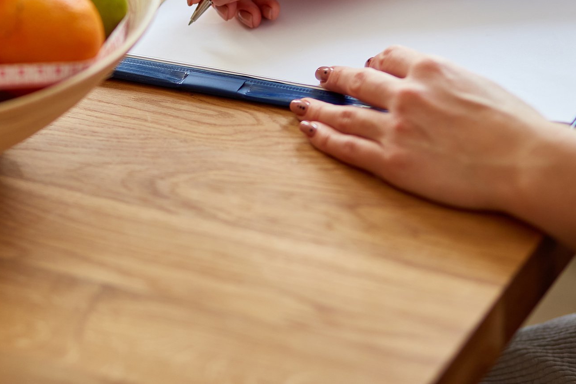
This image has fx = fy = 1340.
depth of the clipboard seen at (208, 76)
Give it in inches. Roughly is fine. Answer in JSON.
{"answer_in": 31}
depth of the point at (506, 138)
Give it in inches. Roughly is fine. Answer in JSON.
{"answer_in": 27}
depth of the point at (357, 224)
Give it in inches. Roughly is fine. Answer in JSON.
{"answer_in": 26}
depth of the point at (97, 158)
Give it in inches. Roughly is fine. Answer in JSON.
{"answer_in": 29}
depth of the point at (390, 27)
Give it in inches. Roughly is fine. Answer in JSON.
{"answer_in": 32}
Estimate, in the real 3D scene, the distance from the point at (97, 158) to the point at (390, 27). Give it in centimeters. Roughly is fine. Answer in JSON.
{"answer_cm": 20}
